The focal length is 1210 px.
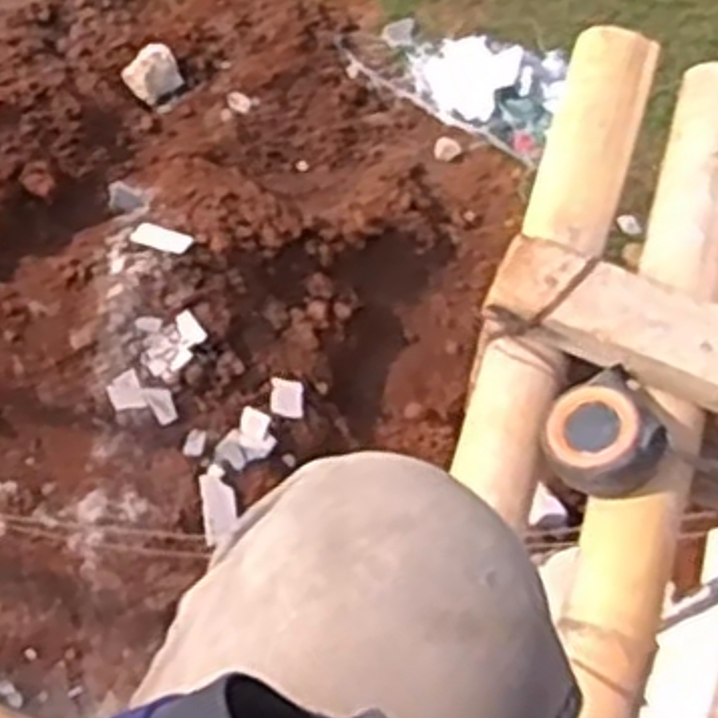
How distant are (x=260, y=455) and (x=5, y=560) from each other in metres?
0.622

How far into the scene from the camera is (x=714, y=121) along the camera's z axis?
0.936 m

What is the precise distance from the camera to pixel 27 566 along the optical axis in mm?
2593

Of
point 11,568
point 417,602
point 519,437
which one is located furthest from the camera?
point 11,568

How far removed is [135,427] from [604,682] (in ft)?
6.687

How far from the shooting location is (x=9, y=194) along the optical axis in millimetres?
2843

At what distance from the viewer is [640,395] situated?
843 millimetres

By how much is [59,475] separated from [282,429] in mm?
545

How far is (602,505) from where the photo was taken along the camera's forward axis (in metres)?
0.835

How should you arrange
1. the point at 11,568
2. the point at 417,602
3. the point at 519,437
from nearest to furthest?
the point at 417,602 < the point at 519,437 < the point at 11,568

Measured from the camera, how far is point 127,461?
8.791ft

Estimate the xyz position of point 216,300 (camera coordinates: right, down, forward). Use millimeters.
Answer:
(-338, -137, 2851)

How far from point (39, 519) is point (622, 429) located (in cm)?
203.8

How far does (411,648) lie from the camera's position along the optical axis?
36.5 cm

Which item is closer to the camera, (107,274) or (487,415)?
(487,415)

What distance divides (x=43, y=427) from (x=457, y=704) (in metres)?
2.411

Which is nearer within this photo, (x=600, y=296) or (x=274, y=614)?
(x=274, y=614)

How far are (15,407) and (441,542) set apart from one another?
7.923ft

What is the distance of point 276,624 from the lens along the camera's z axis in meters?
0.372

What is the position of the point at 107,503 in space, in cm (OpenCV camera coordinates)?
(-54.7, 31.8, 260.9)

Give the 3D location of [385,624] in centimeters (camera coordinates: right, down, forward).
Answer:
(0.7, 7.8, 36.5)

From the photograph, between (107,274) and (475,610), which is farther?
(107,274)

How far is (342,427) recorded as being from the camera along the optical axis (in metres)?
2.976
